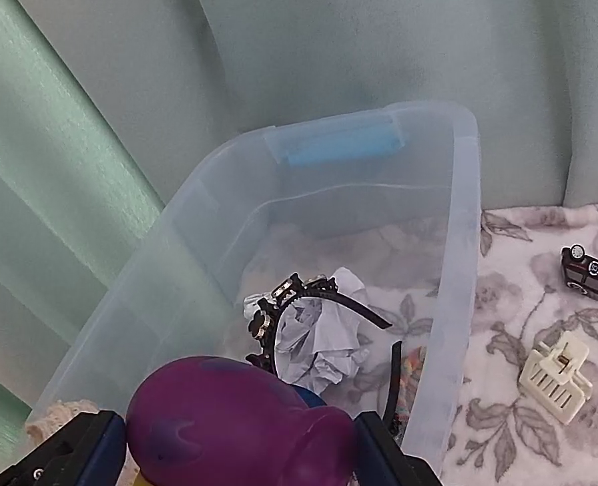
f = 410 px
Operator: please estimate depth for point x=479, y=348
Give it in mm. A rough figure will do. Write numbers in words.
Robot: two hundred seventy-eight millimetres
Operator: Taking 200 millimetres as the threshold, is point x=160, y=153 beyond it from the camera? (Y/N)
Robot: Y
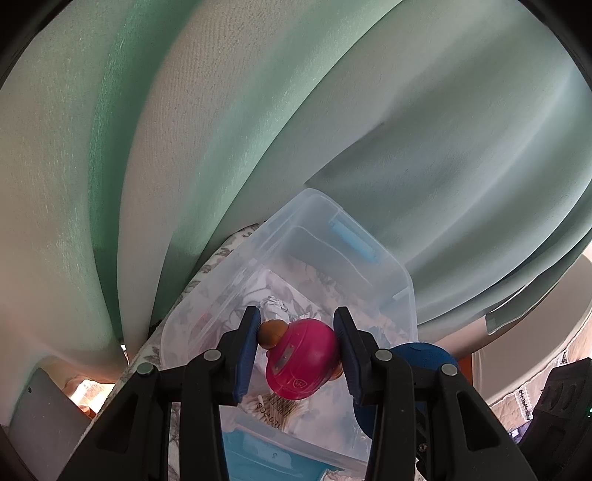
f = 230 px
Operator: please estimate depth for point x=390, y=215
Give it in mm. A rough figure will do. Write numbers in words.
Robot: three hundred twenty millimetres
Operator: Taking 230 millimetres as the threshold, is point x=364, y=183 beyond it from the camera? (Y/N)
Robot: Y
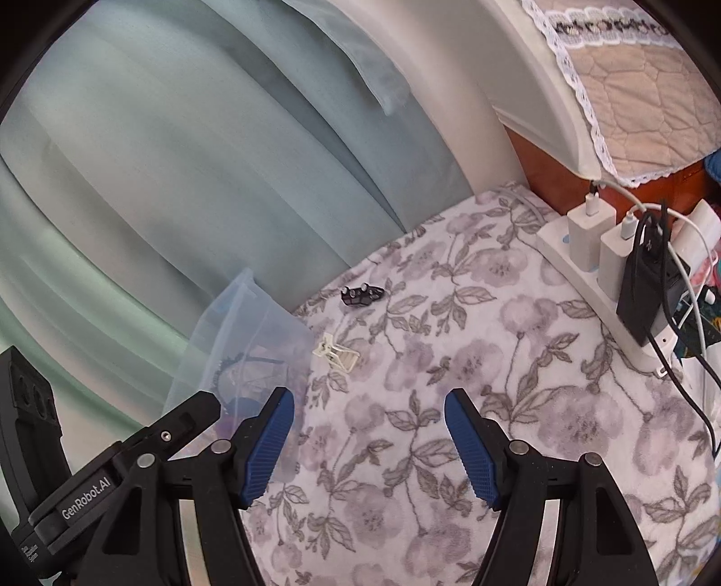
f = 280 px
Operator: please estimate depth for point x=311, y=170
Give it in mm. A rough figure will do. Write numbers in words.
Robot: three hundred sixteen millimetres
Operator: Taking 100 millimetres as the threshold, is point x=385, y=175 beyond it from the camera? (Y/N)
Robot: Y
